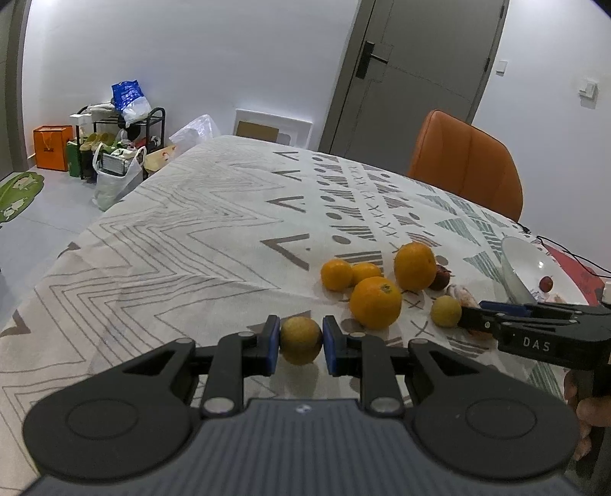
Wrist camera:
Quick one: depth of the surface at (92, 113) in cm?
125.0 centimetres
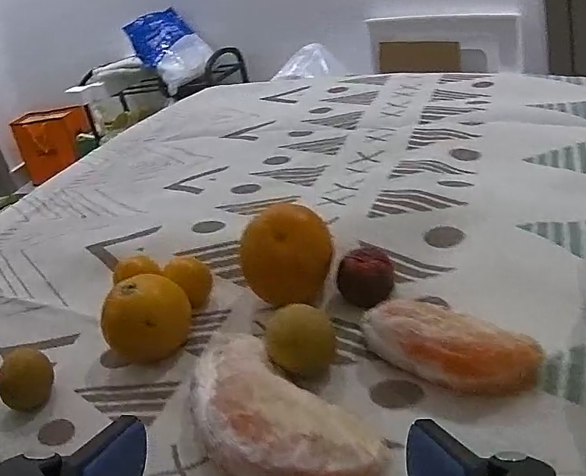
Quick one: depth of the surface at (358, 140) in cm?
39.1 centimetres
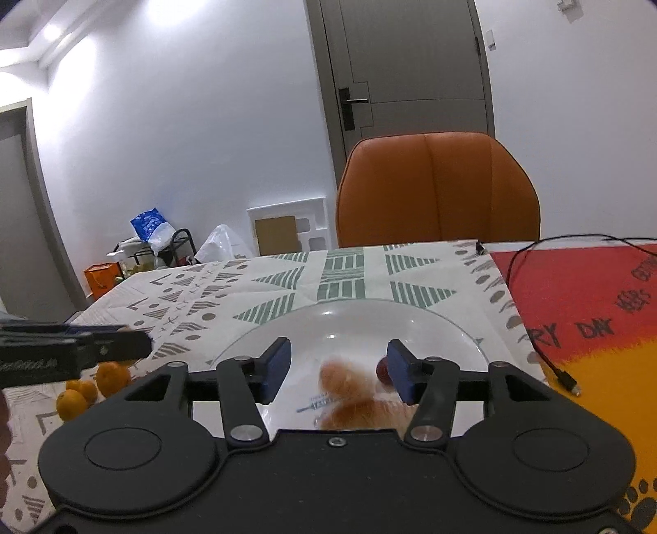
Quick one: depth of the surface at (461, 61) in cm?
121.4 centimetres
